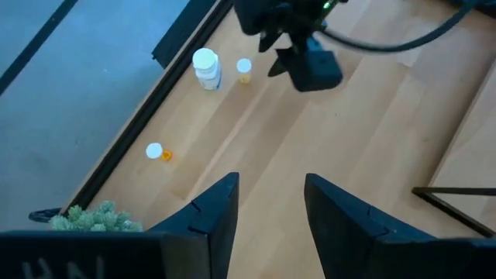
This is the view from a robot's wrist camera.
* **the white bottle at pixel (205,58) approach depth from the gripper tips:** 34.9 cm
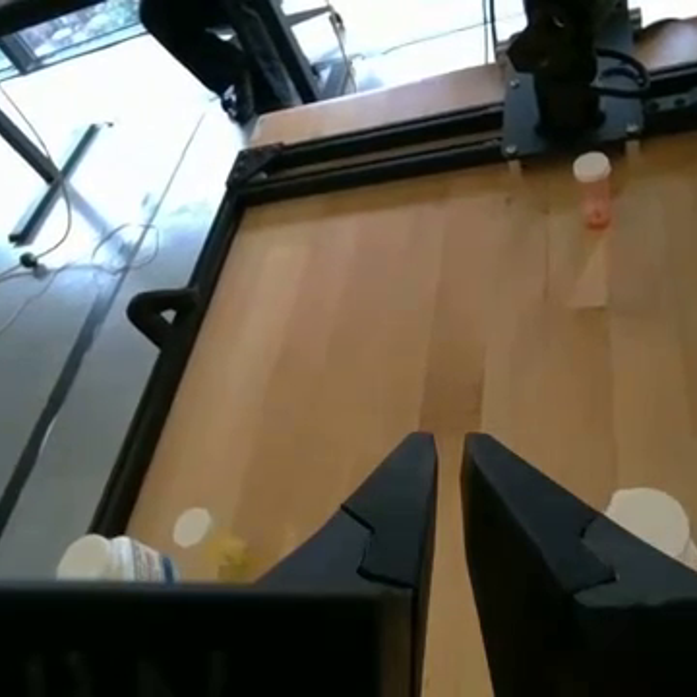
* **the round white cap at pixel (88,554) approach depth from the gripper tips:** 24.6 cm
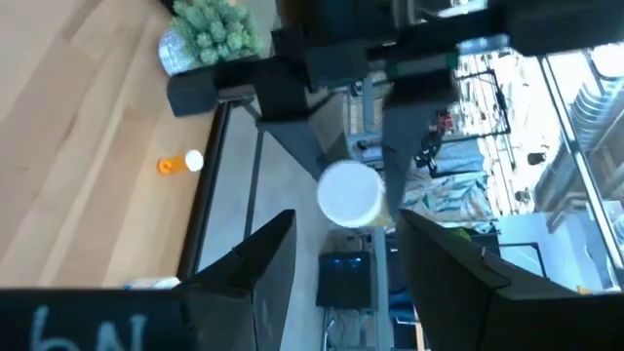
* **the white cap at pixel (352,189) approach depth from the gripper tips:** 2.9 cm
